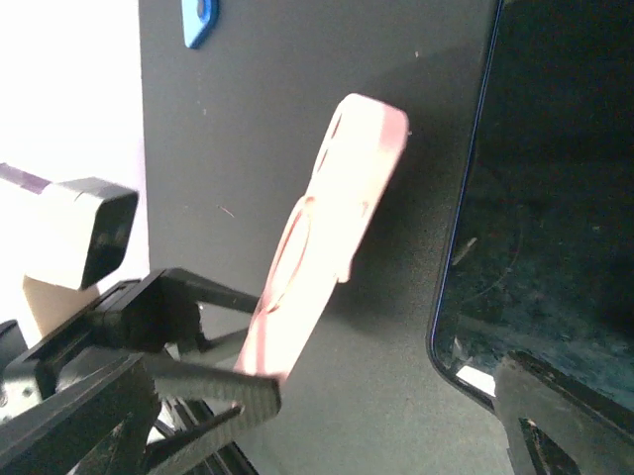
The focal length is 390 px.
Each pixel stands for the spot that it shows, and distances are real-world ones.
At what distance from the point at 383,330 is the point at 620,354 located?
0.326 feet

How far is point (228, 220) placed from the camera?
0.335 meters

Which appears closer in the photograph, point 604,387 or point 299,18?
point 604,387

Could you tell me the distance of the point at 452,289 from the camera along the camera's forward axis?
0.140m

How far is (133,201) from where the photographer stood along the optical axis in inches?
7.45

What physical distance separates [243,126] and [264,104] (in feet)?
0.119

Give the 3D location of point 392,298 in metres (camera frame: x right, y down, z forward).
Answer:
(0.037, 0.028, 0.181)

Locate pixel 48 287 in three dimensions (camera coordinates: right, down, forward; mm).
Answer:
(-121, 22, 176)

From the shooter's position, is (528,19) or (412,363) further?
(412,363)

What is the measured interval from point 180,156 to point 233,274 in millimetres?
181

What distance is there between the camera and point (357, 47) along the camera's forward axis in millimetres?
188

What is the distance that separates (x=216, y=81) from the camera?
1.106 feet

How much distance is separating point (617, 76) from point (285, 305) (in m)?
0.123

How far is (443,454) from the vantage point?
0.163 meters

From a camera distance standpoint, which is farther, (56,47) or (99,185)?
(56,47)

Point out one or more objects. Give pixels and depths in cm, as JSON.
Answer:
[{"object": "dark phone", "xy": [540, 198], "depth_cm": 11.3}, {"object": "case", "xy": [342, 198], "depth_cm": 13.5}]

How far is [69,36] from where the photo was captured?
1.867 ft

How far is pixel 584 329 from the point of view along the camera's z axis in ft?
0.347
